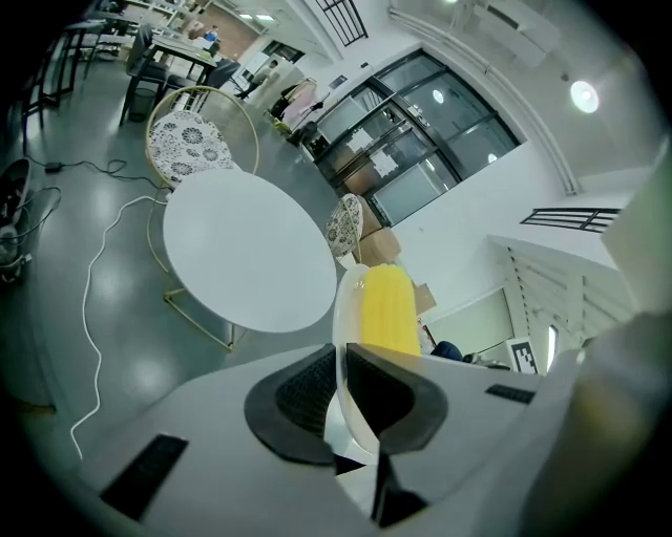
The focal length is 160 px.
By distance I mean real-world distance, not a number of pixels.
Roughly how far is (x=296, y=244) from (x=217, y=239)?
0.231 m

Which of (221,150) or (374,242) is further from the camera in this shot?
(374,242)

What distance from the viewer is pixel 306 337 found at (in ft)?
3.620

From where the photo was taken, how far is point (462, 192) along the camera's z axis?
252.2 centimetres

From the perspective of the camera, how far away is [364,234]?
3137 mm

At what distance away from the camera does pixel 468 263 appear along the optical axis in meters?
2.801

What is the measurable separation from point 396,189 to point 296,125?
285.7 centimetres

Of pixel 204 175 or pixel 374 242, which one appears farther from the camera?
pixel 374 242

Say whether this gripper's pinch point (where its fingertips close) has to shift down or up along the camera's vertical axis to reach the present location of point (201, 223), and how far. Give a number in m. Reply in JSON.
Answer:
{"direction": "up", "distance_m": 0.137}

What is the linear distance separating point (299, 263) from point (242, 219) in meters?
0.190

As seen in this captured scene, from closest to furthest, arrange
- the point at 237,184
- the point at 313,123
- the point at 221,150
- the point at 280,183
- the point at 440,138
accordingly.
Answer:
the point at 237,184 < the point at 221,150 < the point at 280,183 < the point at 440,138 < the point at 313,123

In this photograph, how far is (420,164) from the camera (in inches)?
115.31

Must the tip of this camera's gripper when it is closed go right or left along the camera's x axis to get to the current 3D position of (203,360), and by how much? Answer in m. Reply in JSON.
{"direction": "left", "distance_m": 0.634}

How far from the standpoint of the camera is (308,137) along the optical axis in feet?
11.187

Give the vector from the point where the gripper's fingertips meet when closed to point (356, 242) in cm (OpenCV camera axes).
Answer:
(9.1, -18.3, 74.6)

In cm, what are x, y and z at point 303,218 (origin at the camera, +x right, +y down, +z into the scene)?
(-12.8, -17.9, 57.2)

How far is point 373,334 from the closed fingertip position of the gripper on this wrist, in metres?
0.025

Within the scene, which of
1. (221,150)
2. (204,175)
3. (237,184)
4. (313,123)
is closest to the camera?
(204,175)

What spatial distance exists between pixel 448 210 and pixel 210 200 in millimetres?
3632

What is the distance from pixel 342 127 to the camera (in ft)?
10.662

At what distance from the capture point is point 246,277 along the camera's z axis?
0.284 metres

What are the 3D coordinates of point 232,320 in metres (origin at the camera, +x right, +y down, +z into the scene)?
(-0.171, 0.088, 0.223)

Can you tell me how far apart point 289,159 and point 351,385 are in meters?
3.631

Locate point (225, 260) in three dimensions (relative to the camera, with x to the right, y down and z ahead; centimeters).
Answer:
(-21.3, -1.1, 26.3)

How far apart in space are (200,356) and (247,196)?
2.425 feet

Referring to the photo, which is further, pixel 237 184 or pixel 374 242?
pixel 374 242

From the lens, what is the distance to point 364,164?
3.354 metres
